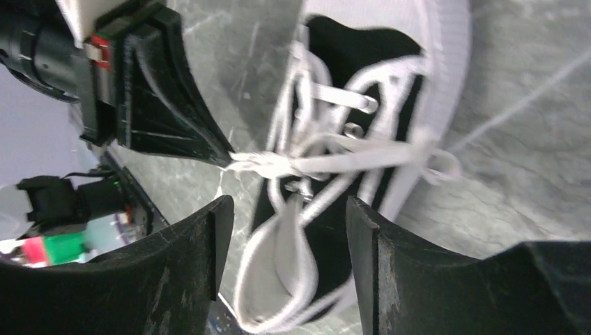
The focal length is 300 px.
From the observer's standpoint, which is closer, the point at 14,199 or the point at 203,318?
the point at 203,318

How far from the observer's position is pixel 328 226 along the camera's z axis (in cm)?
16.5

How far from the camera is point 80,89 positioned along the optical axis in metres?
0.185

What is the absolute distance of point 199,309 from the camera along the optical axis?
10.0cm

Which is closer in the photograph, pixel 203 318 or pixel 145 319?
pixel 145 319

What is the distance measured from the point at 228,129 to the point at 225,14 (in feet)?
0.348

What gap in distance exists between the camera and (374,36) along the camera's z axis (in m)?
0.147

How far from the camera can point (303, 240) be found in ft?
0.546

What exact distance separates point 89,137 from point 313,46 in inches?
6.62

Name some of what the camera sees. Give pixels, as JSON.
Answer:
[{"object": "laces", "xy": [279, 164]}]

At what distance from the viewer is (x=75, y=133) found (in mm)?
692

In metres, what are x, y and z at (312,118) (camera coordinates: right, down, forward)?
(0.006, -0.026, 0.164)

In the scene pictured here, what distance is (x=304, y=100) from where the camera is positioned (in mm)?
168

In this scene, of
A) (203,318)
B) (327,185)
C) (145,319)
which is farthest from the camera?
(327,185)

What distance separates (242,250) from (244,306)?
149mm

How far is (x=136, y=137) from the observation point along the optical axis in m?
0.230

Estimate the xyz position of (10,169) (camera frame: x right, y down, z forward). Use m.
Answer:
(-0.629, 0.008, 0.648)

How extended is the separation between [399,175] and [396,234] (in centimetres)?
7.0
